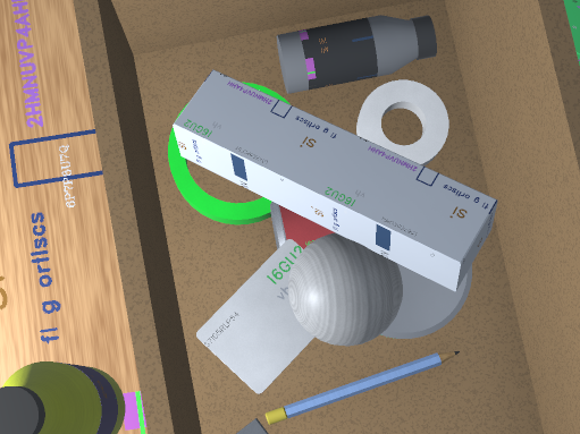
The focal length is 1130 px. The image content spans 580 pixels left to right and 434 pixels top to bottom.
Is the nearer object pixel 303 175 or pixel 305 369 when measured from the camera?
pixel 303 175

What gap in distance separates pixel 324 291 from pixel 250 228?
0.189 meters

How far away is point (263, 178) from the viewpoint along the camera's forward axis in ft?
2.109

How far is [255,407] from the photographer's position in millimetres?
794

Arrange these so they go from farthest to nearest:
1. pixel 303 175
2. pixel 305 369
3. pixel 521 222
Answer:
1. pixel 305 369
2. pixel 521 222
3. pixel 303 175

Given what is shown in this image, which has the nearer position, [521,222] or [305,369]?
[521,222]

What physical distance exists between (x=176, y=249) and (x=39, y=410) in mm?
257

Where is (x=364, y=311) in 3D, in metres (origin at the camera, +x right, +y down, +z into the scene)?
(0.042, 0.053, 0.634)

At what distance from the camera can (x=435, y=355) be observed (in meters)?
0.796

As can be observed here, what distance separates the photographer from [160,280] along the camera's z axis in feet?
2.233

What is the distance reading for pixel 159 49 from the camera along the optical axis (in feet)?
2.723

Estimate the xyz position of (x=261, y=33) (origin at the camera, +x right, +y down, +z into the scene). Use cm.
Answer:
(-2.1, -13.6, 83.6)

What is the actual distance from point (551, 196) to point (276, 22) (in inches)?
10.27

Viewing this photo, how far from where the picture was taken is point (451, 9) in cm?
82.7

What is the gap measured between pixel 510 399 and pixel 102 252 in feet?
1.005

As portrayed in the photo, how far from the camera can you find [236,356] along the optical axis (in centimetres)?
68.1

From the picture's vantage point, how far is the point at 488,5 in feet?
2.363
